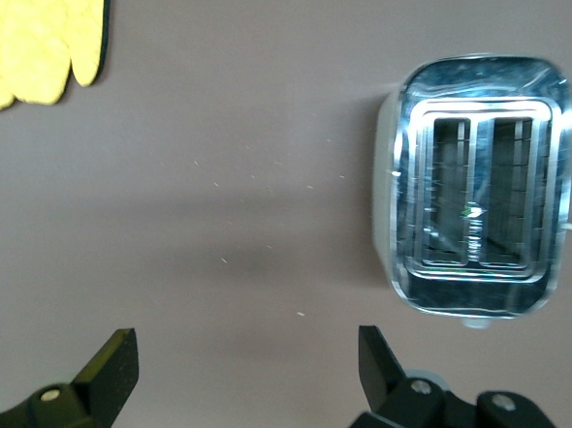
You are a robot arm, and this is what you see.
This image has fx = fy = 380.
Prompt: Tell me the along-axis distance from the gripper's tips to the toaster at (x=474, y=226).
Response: Looking down the gripper's axis, the fingertips are behind the toaster at (x=474, y=226) by 18.8 centimetres.

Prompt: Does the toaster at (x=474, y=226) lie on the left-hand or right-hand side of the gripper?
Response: Compared with the jaws, the toaster at (x=474, y=226) is off to the right.

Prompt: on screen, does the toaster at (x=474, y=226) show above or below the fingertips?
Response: In the camera image, the toaster at (x=474, y=226) is above the fingertips.

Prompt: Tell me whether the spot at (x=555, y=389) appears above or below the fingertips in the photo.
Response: The spot at (x=555, y=389) appears below the fingertips in the photo.

